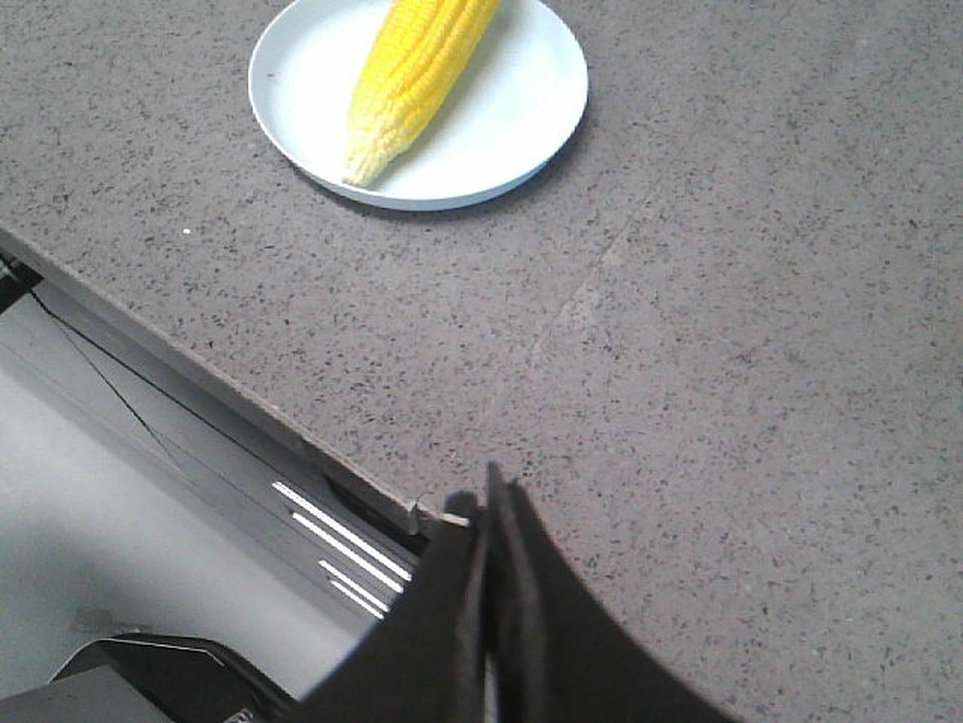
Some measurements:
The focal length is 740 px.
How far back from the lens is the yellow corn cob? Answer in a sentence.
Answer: Judging by eye, the yellow corn cob is 14.8 inches from the camera.
